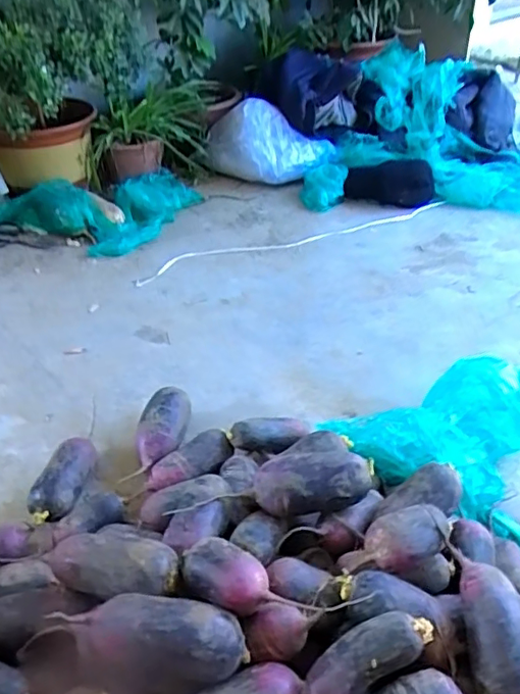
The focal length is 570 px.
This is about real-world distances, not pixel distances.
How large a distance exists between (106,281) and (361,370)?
2.107 ft

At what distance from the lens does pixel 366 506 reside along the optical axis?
0.76 meters

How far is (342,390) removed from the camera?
1.07 metres

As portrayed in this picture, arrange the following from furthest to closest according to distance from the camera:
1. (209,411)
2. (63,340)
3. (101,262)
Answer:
(101,262) > (63,340) > (209,411)

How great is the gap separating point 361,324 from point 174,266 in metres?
0.48

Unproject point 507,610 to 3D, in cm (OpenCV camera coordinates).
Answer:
(23.8, 25.3, 55.5)

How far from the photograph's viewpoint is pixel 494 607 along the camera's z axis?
1.844 feet

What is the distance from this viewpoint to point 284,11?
2.00m

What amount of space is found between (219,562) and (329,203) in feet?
3.98

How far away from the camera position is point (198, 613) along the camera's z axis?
0.56 meters

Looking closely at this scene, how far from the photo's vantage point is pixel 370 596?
588 mm

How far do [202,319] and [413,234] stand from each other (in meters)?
0.64

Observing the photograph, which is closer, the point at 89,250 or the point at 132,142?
the point at 89,250

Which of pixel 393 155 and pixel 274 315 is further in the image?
pixel 393 155

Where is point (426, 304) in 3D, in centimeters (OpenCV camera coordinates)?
(36.5, -9.3, 124.7)

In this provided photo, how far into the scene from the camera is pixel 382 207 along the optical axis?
62.51 inches

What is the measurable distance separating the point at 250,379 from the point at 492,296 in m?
0.59

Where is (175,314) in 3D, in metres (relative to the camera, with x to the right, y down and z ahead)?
(-0.182, -0.070, 1.247)

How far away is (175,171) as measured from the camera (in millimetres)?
1887

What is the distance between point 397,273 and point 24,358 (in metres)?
0.84

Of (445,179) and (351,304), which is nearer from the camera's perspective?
(351,304)

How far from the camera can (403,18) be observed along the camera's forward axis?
6.763ft

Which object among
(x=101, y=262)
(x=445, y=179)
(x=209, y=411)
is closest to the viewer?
(x=209, y=411)
